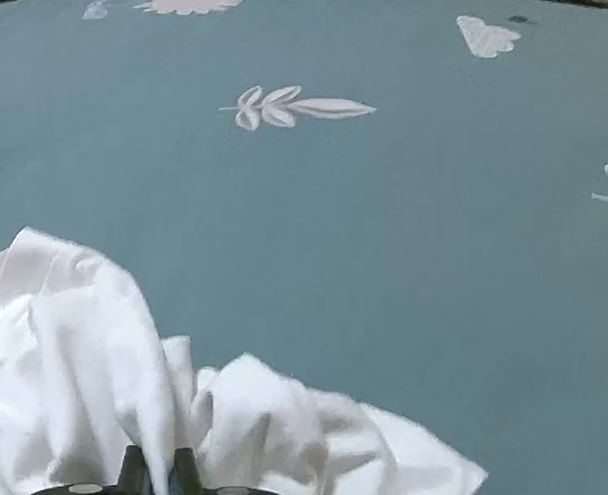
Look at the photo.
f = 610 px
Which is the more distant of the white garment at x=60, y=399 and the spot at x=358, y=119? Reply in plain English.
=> The farther one is the spot at x=358, y=119.
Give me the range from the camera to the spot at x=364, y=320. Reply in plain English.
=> Roughly 0.301 meters.
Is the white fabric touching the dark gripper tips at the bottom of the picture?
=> Yes, the white fabric is right at the gripper tips.
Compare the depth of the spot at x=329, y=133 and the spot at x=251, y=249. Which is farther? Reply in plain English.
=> It's the spot at x=329, y=133.
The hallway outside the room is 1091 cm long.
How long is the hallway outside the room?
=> 1091 cm
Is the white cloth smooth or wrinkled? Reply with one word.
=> Wrinkled
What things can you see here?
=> White cloth, teal printed fabric, dark gripper tips
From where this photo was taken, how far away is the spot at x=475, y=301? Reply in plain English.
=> Somewhere near 0.312 meters.
